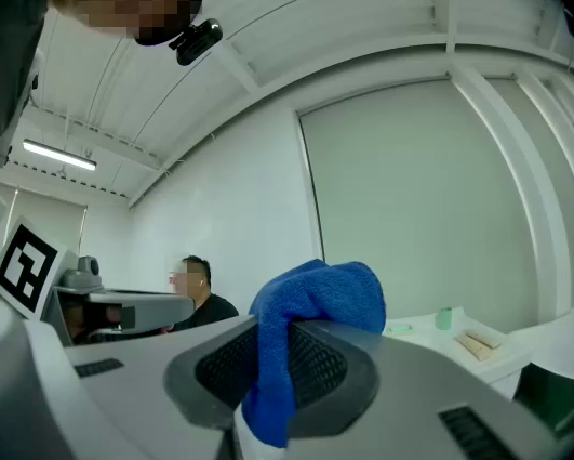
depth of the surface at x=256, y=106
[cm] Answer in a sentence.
From where the picture was taken, the surface at x=256, y=106 is about 156.7 cm away.
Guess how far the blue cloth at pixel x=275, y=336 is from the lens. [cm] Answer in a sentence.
The z-distance from the camera to the blue cloth at pixel x=275, y=336 is 8.8 cm.
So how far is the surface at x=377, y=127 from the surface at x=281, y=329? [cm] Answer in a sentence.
In the real scene, the surface at x=377, y=127 and the surface at x=281, y=329 are separated by 156.4 cm, point to point.
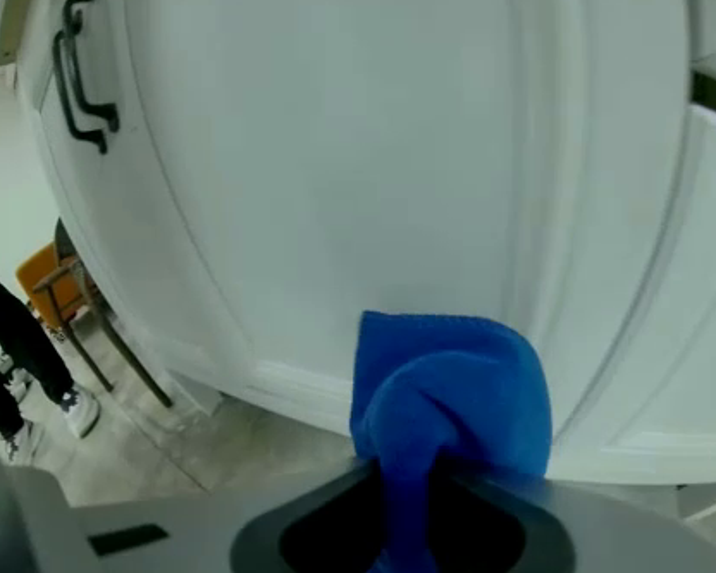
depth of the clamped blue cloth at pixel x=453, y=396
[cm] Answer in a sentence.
From where the picture was taken, the clamped blue cloth at pixel x=453, y=396 is about 8.6 cm away.
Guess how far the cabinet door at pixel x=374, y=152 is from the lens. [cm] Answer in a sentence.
The z-distance from the camera to the cabinet door at pixel x=374, y=152 is 9.5 cm.
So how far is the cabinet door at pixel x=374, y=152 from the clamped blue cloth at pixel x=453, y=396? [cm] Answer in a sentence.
In the real scene, the cabinet door at pixel x=374, y=152 and the clamped blue cloth at pixel x=453, y=396 are separated by 9.7 cm, point to point.
